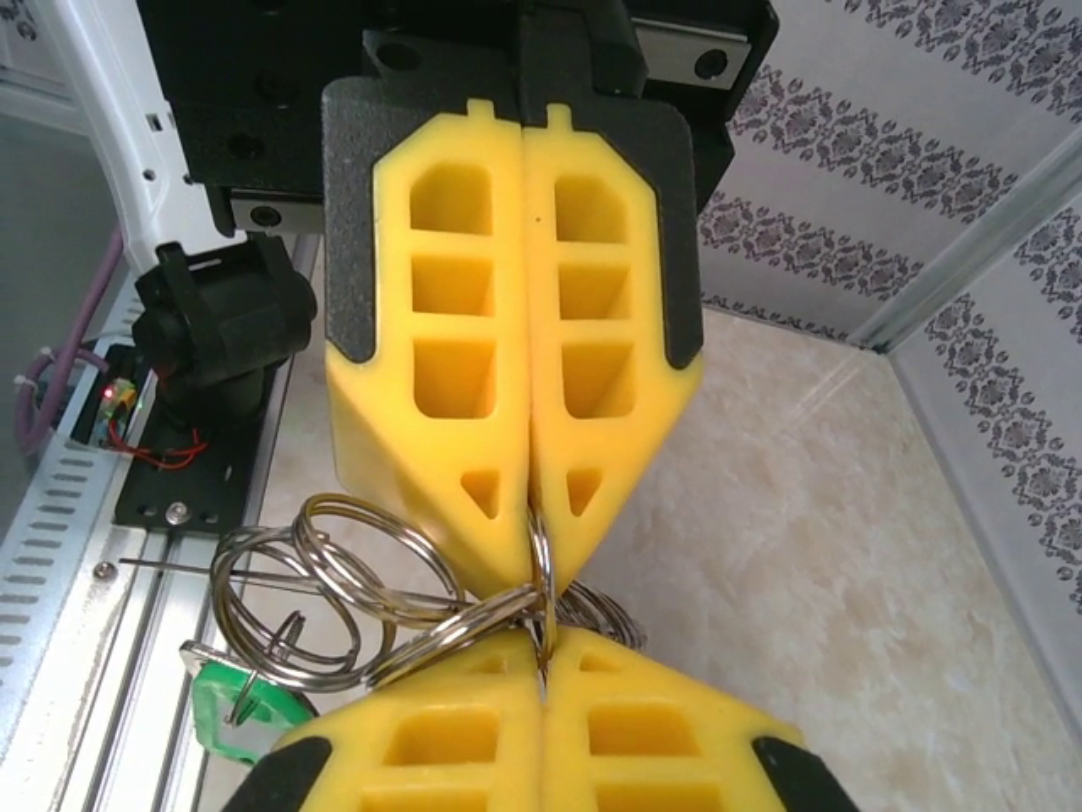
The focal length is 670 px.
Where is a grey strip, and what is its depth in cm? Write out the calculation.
Position in the image: (847, 139)
Edge pixels: (861, 182), (887, 120)
Span in pixels = sqrt((887 - 861)^2 + (182 - 120)^2) = 67 px
Real span: about 6.7 cm
Depth = focal length * real span / span in pixels = 670 * 6.7 / 67 = 67.0 cm
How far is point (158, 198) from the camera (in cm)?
33.8
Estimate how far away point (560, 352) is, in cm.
8.8
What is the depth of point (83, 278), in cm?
48.8
